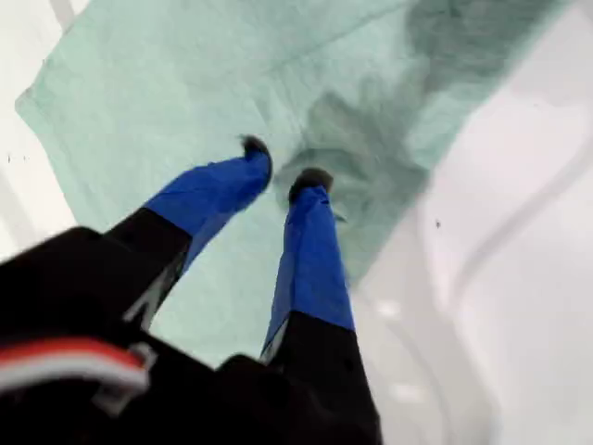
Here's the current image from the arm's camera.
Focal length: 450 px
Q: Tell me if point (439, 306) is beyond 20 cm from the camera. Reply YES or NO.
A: YES
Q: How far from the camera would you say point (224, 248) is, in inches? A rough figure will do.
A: Roughly 14 in from the viewpoint.
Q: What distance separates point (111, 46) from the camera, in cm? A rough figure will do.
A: The depth is 38 cm.
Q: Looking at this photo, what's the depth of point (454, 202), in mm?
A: 277 mm, roughly.
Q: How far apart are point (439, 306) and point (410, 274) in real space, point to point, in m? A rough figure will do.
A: Somewhere around 0.03 m.
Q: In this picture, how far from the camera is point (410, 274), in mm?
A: 296 mm from the camera.
